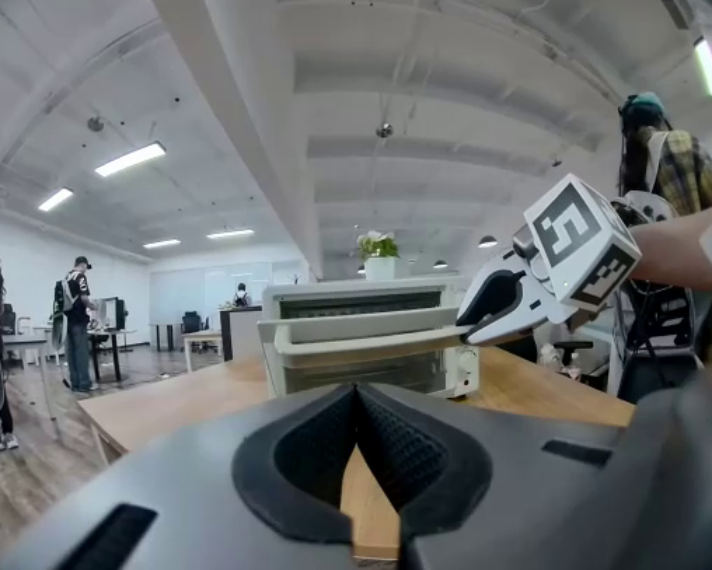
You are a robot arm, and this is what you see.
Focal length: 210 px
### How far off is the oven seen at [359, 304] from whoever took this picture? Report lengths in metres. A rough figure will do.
0.4

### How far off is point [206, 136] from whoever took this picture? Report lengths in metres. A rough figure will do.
2.4

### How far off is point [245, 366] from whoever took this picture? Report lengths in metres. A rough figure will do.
0.8

